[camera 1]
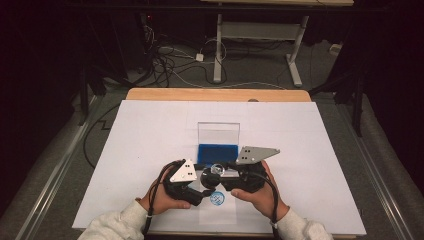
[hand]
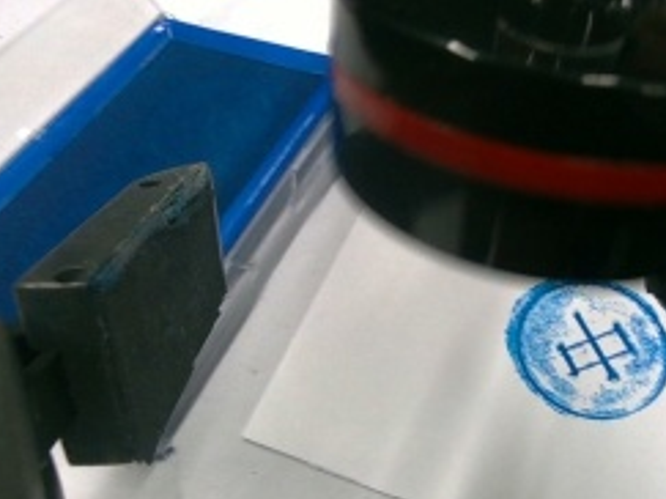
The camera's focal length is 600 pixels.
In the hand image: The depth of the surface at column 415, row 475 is 13.8cm.
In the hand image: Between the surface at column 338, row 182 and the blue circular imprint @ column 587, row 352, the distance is 8.9cm.
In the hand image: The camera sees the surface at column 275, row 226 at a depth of 18.4cm.
